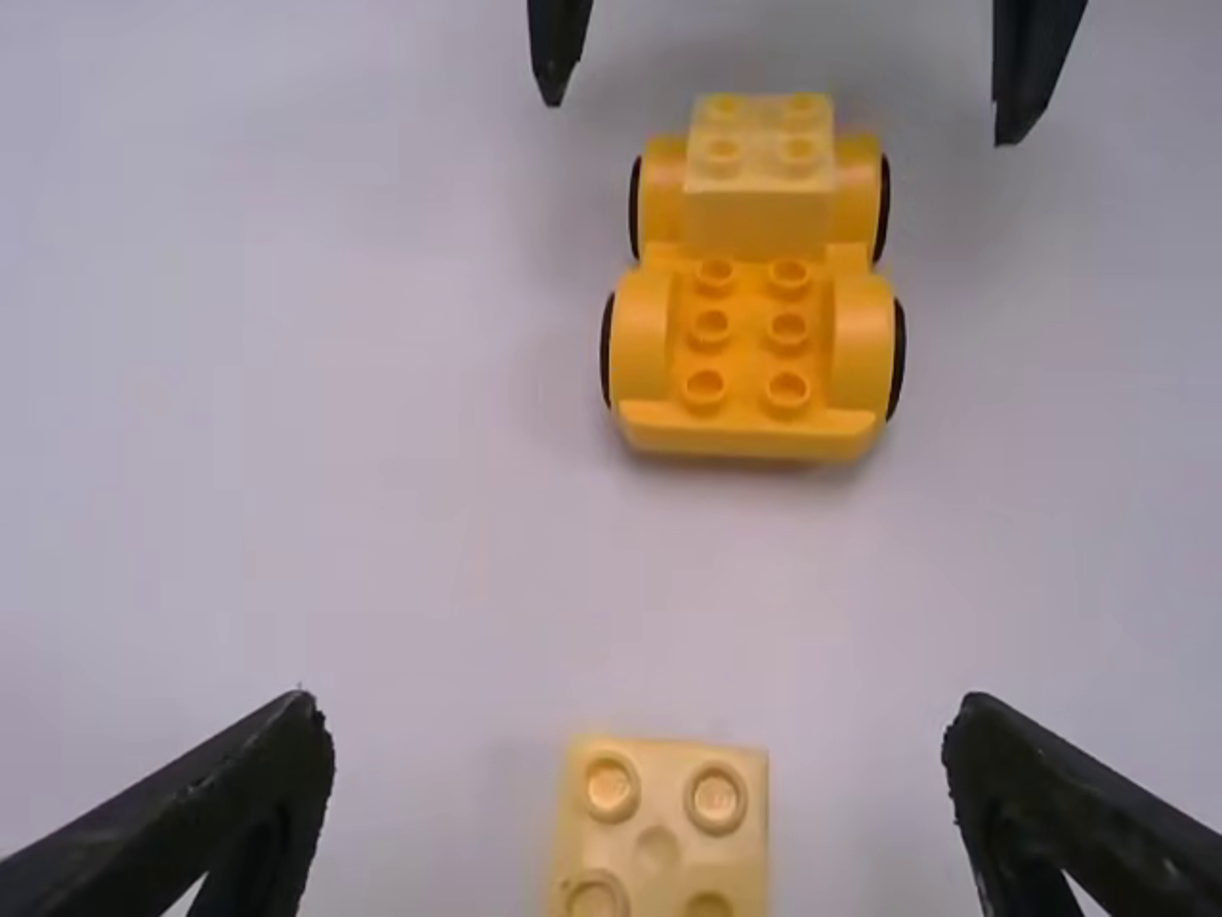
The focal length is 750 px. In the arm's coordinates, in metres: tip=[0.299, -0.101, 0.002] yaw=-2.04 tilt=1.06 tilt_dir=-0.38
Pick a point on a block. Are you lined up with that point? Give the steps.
Block: at (663, 820)
Where the gripper would land if it went straight down: (656, 775)
Offset right in the image ≈ 0.001 m
Offset up in the image ≈ -0.006 m
Image right, in the arm's axes = (cos(yaw), sin(yaw)) = (cos(-2.04), sin(-2.04)) = (-0.452, -0.892)
Image up, in the arm's axes = (-sin(yaw), cos(yaw)) = (0.892, -0.452)
Move = offset right · image right + offset up · image up = 0.001 · (-0.452, -0.892) + (-0.006) · (0.892, -0.452) = (-0.006, 0.002) m
Goal = tip + move = (0.299, -0.101) + (-0.006, 0.002) = (0.293, -0.099) m
Length of the move = √((-0.006)² + 0.002²) = 0.006 m
Lined up (within 0.02 m)? 0.006 < 0.02, so yes
